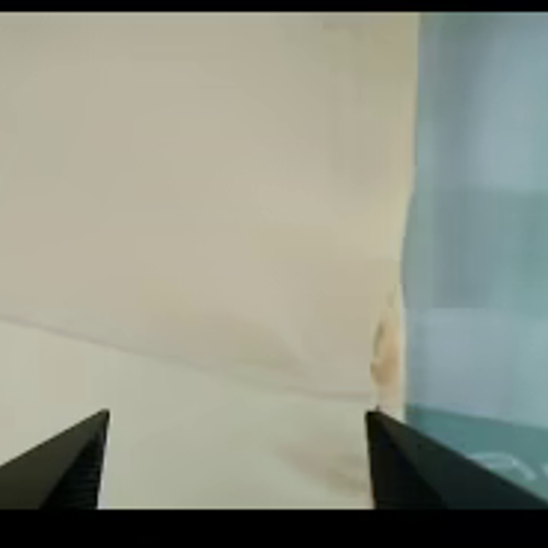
[request] Checking: how far is the surface at (140,60) from my camera right now?
(A) 11.3 centimetres
(B) 22.1 centimetres
[reply] B
[request] What's the distance to the surface at (241,105) from the camera position?
(A) 21.5 centimetres
(B) 5.9 centimetres
(C) 11.2 centimetres
(D) 3.1 centimetres
[reply] A
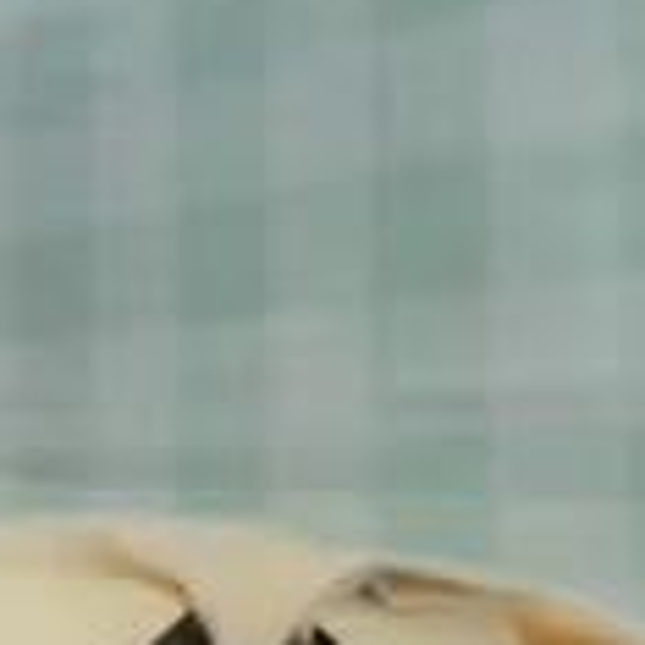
[request] Checking: how far is the surface at (267,372) from my camera right now?
(A) 42.2 centimetres
(B) 84.0 centimetres
[reply] A
[request] What's the distance to the surface at (289,124) from the camera position?
(A) 20.7 centimetres
(B) 42.8 centimetres
(C) 10.0 centimetres
[reply] B
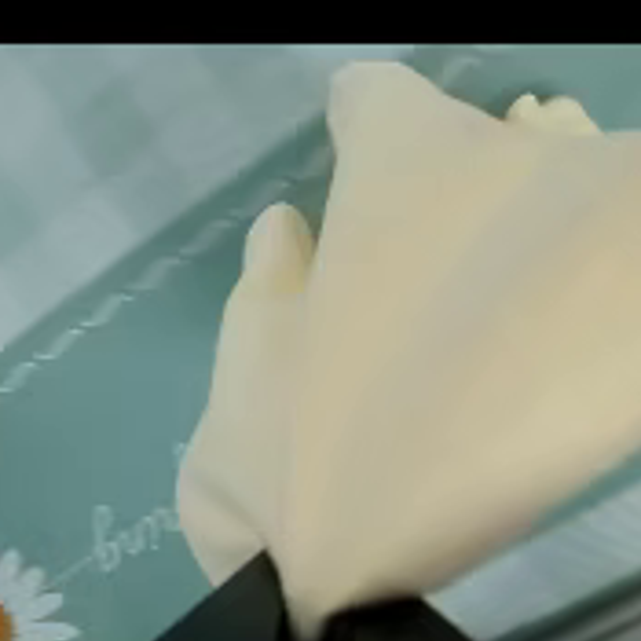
[request] Checking: how far is the surface at (441,624) from my camera right now?
(A) 55.7 centimetres
(B) 27.8 centimetres
(C) 111.6 centimetres
(D) 13.9 centimetres
[reply] D
[request] What's the distance to the surface at (93,280) from the camera position?
(A) 49.7 centimetres
(B) 107.7 centimetres
(C) 23.0 centimetres
(D) 10.6 centimetres
[reply] A
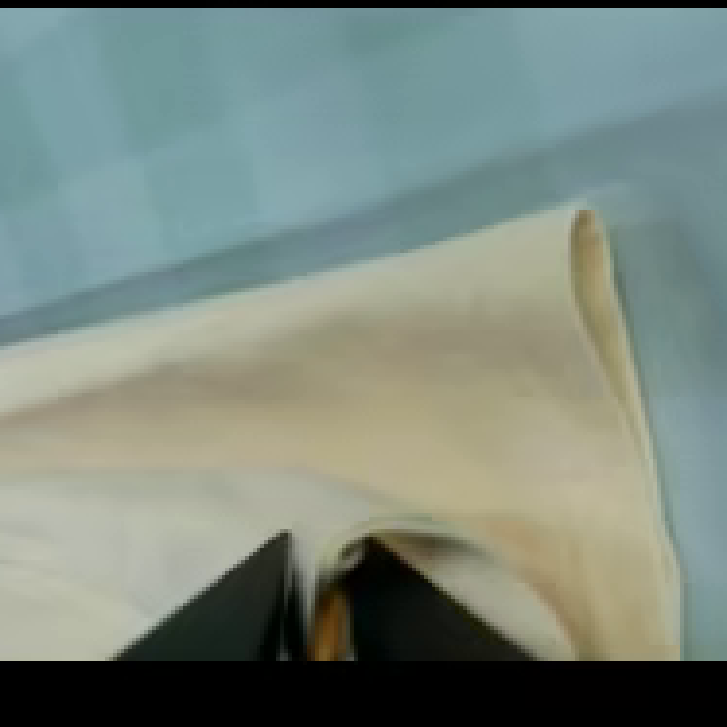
[request] Checking: how far is the surface at (44,126) from my camera right now?
(A) 86.3 centimetres
(B) 40.6 centimetres
(C) 59.2 centimetres
(D) 27.8 centimetres
[reply] D
[request] What's the distance to the surface at (138,262) from the camera position?
(A) 27.3 centimetres
(B) 18.6 centimetres
[reply] A
